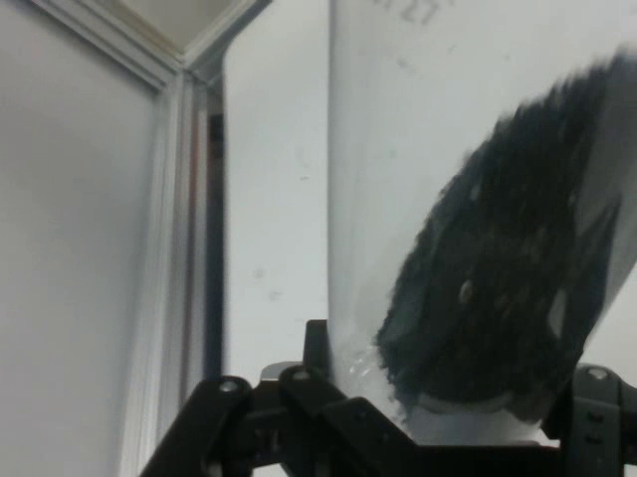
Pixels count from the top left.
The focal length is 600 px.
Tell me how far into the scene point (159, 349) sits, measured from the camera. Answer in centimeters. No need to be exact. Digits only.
61

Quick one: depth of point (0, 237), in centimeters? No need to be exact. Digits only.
60

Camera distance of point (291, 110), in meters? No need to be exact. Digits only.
0.62

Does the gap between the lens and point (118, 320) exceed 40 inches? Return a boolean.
false

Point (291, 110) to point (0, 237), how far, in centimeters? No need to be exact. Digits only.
31

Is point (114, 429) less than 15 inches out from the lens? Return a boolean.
false

